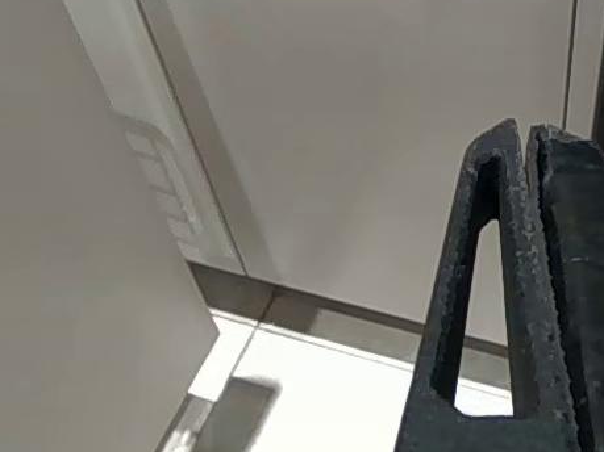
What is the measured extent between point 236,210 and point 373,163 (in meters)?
0.190

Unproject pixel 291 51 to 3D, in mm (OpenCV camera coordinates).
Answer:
(-6, -120, 589)

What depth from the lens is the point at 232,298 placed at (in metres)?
0.990

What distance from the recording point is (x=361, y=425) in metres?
0.866

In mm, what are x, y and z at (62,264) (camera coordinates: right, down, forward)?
(-159, 25, 618)

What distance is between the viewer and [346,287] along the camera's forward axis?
32.32 inches

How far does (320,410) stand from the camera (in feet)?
2.907

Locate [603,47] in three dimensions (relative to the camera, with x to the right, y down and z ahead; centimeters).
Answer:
(17.6, -10.5, 47.1)

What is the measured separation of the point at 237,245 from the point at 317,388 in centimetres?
17.7

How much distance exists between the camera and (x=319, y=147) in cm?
66.4

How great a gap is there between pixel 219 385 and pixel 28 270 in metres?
0.385

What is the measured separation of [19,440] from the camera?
2.061 ft

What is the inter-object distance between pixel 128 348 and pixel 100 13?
0.873ft

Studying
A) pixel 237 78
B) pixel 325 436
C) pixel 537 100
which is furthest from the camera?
pixel 325 436

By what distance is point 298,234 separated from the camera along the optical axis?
0.781 metres

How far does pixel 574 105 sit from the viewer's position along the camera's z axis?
1.680 ft

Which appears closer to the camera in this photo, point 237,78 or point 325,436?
point 237,78

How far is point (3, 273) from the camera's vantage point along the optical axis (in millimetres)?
569

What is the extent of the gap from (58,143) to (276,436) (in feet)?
1.381

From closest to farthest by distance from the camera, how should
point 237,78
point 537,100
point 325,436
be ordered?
point 537,100 → point 237,78 → point 325,436

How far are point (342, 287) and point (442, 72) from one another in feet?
1.077
